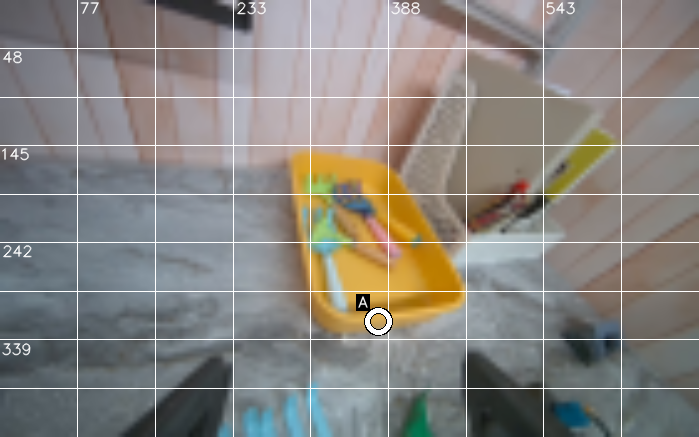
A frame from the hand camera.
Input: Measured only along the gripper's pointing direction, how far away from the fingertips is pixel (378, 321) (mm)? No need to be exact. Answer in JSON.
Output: {"answer_mm": 164}
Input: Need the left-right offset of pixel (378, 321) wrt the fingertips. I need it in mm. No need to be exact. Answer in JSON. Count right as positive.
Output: {"right_mm": 44}
